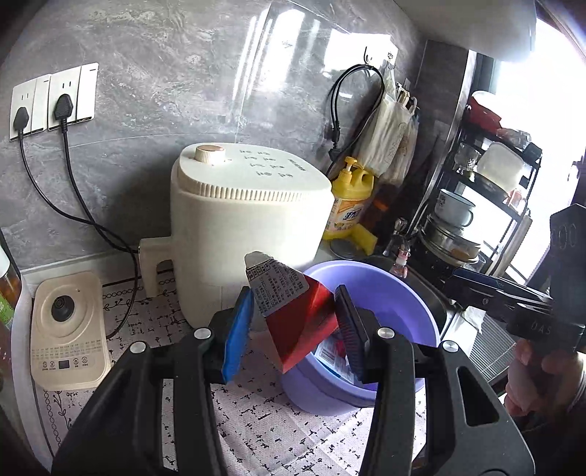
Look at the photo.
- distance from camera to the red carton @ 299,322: 10.1 cm
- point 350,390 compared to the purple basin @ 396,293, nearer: Point 350,390
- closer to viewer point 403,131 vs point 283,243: Point 283,243
